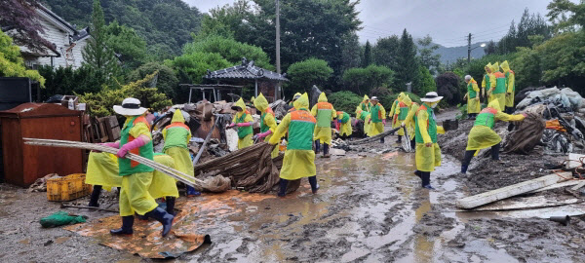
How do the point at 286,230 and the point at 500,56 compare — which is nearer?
the point at 286,230

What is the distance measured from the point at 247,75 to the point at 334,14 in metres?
14.7

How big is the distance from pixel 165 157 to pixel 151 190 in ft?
1.84

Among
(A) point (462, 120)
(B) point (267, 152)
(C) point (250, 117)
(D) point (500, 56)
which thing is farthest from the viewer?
(D) point (500, 56)

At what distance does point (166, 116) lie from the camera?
37.4ft

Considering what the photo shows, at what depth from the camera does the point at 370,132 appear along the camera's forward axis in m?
14.8

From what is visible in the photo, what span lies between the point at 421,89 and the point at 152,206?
97.4 feet

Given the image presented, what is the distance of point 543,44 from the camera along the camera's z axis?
651 inches

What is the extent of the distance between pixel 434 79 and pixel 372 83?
32.4 ft

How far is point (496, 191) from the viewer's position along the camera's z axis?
6051mm

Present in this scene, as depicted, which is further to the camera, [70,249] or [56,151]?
[56,151]

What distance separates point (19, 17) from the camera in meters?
12.0

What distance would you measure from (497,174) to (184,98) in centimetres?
1600

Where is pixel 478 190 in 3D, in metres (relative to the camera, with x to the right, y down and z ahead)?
(3.08, 0.98, 7.01)

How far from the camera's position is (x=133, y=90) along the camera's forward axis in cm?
1376

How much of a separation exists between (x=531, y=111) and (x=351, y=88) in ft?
68.8

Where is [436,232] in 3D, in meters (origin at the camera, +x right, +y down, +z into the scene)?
(1.64, 1.15, 4.84)

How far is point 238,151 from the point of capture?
764 centimetres

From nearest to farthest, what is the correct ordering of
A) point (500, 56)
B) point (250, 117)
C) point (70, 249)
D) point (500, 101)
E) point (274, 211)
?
point (70, 249) → point (274, 211) → point (250, 117) → point (500, 101) → point (500, 56)

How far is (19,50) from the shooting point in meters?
10.8

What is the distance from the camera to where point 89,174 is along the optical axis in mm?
5922

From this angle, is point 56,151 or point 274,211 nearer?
point 274,211

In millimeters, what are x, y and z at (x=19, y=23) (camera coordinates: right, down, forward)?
(-7793, -3070, 12055)
